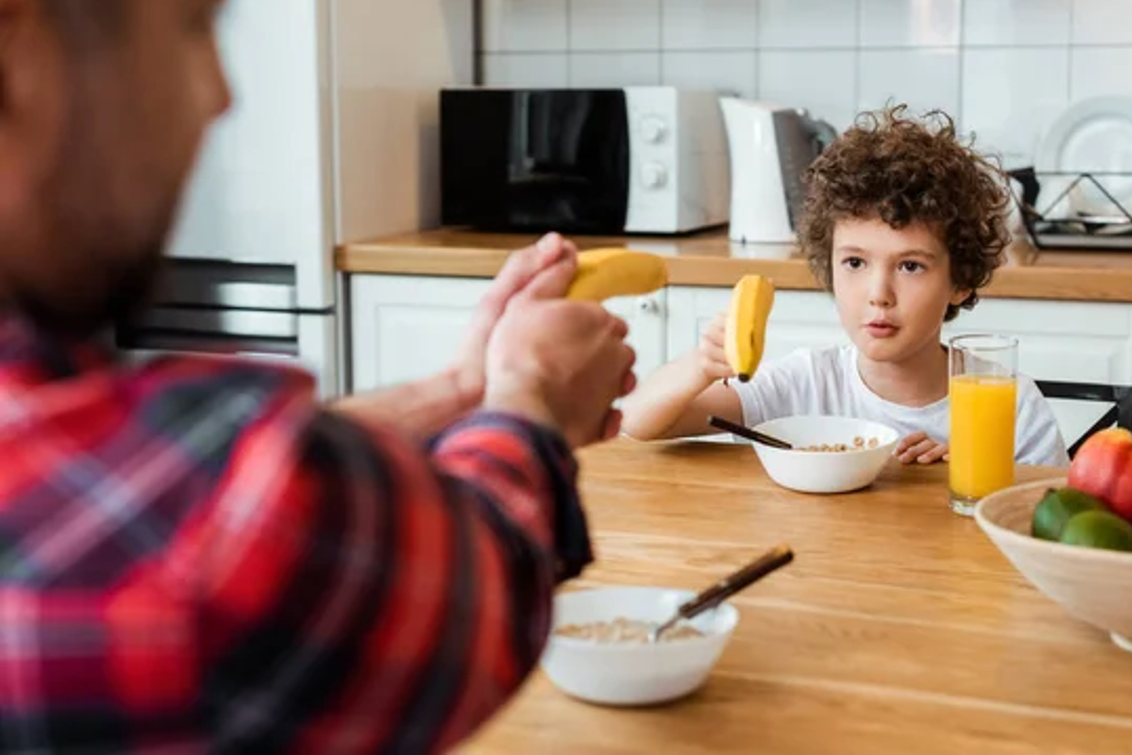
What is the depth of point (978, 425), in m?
1.551
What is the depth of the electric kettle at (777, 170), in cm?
308.4
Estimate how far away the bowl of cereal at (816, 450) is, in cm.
159.3
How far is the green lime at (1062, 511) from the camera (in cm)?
120.4
